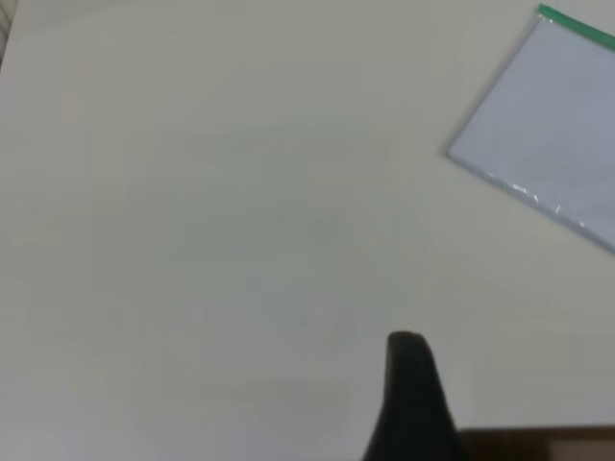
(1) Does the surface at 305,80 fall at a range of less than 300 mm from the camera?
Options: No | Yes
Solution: No
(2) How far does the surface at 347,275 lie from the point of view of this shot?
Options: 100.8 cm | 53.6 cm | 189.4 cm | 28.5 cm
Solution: 53.6 cm
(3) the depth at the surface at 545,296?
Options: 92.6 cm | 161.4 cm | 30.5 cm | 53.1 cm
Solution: 53.1 cm
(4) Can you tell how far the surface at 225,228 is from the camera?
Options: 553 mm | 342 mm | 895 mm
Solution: 553 mm
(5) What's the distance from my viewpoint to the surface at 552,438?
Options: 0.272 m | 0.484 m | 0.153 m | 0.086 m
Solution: 0.484 m
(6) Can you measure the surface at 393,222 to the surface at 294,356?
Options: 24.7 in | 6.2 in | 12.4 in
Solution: 6.2 in
